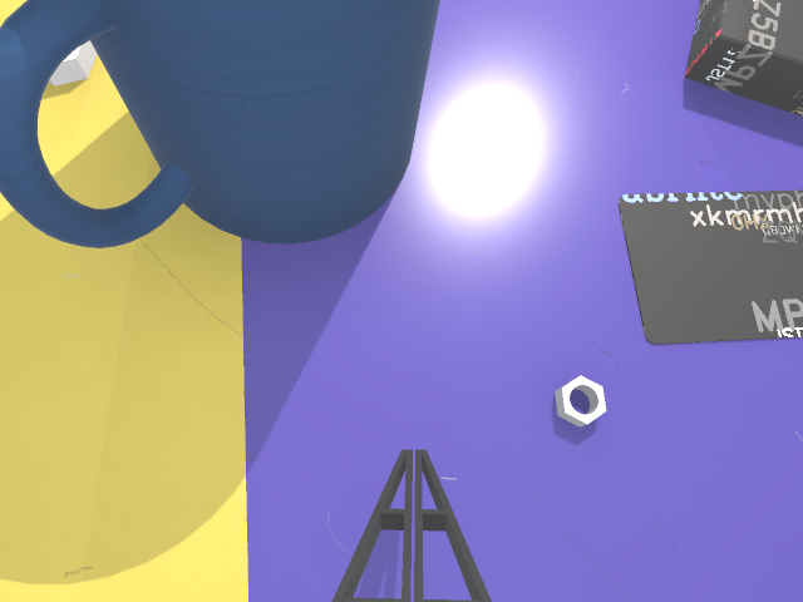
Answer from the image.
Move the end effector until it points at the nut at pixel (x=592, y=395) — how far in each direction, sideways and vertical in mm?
55 millimetres right, then 4 millimetres up

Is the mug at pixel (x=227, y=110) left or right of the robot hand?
left

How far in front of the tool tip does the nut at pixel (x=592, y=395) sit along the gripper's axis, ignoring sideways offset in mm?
about 29 millimetres

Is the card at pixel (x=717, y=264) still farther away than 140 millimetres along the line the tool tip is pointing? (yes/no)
no

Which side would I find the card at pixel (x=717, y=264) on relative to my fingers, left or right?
right

